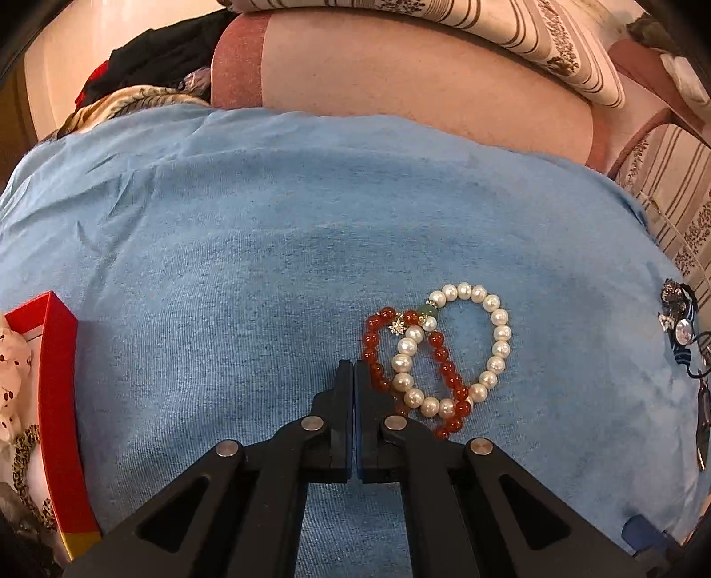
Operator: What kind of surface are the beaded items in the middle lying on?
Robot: A blue fabric surface
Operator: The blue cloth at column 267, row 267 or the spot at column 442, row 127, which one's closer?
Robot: blue cloth at column 267, row 267
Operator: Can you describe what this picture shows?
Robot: A dark two-fingered gripper reaches toward a white pearl-like bracelet and a reddish-brown beaded one on blue fabric, with a red-sided box on the left and striped cushions behind.
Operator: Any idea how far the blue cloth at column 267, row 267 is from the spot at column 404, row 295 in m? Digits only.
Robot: 0.074
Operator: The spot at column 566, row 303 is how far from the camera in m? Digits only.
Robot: 0.157
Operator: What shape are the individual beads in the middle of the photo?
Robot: Round, like small balls
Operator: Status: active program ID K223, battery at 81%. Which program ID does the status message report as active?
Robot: The active program ID is K223.
